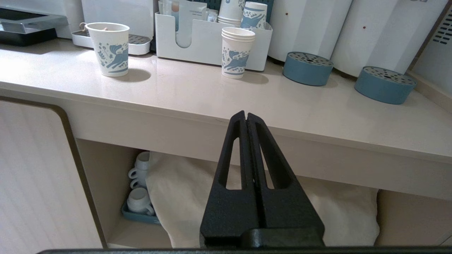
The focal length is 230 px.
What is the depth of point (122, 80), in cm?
45.5
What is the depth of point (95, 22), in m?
0.62
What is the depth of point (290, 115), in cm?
42.5
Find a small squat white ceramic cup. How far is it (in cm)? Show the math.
Position in the image: (237, 41)
Endpoints: (238, 28), (238, 78)
Span in pixels = 78 - 28 = 50 px
Physical span ≈ 10.9 cm
Depth = focal length * physical span / span in pixels = 230 * 10.9 / 50 = 50.1 cm
